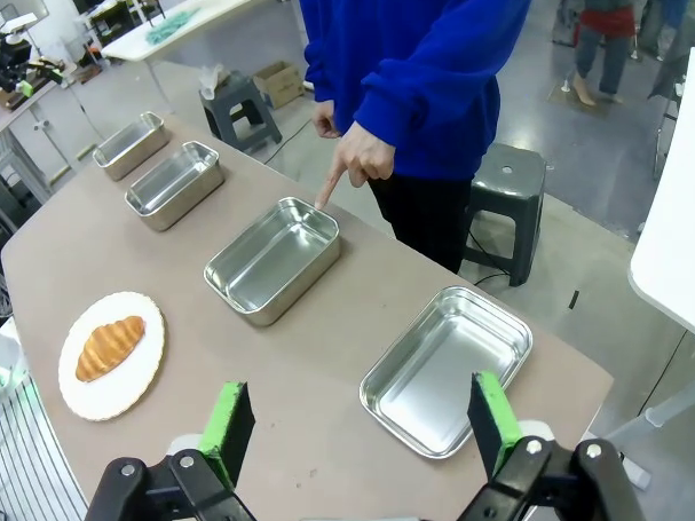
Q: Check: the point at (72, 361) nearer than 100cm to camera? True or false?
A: true
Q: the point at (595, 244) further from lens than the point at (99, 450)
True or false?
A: true
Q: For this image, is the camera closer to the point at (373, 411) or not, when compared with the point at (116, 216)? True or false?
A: true
